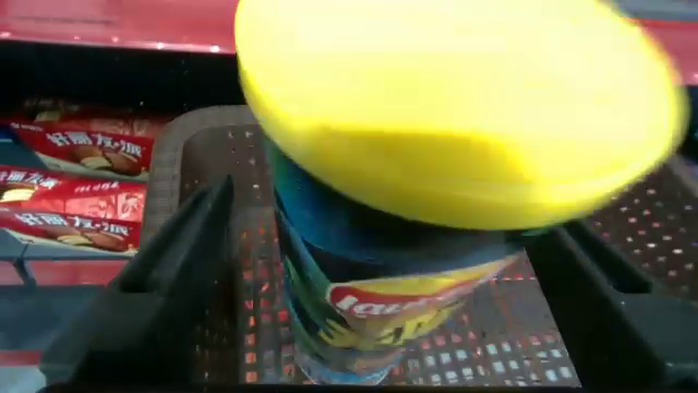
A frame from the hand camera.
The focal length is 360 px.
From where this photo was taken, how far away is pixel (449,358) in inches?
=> That's 10.1 inches.
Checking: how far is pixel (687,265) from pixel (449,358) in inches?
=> The distance is about 7.3 inches.
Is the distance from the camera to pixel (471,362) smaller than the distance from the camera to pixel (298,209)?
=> Nope
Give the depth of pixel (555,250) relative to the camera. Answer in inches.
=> I'd estimate 3.7 inches.
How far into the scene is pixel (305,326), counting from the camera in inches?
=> It's roughly 5.0 inches from the lens.
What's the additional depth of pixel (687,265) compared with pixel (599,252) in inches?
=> It's 6.7 inches farther away.
